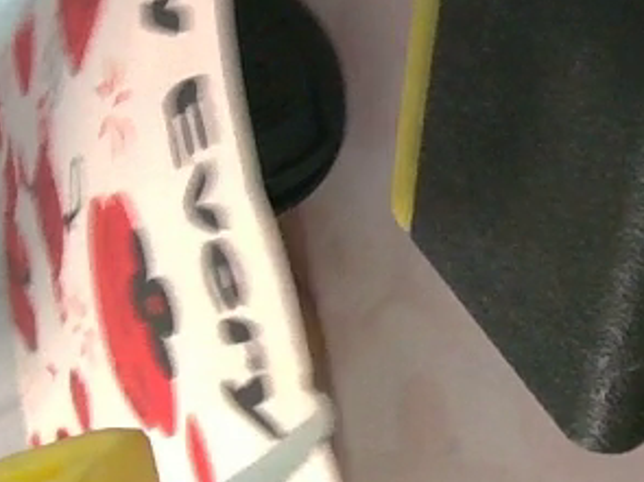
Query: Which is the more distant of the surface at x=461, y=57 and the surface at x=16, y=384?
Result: The surface at x=16, y=384
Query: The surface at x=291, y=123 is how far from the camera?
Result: 29.7 cm
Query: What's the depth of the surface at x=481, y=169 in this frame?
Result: 9.4 cm
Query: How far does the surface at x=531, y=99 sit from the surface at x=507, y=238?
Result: 1.6 cm
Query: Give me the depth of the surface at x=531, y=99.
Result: 8.6 cm
